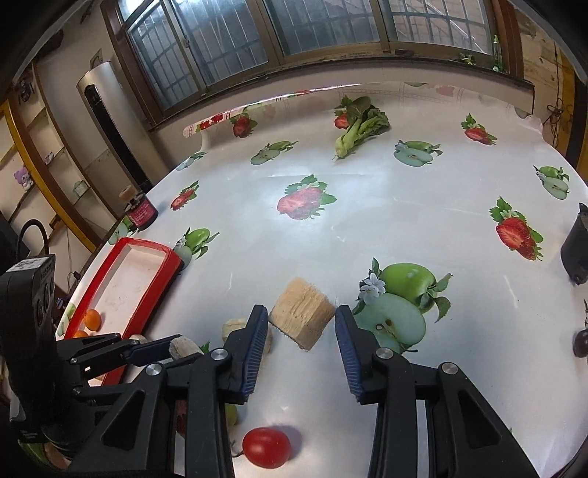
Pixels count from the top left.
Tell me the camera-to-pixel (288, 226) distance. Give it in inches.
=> 10.0 in.
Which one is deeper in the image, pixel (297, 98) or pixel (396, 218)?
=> Pixel (297, 98).
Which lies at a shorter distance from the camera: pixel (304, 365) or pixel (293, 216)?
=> Pixel (304, 365).
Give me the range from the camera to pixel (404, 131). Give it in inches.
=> 13.3 in.
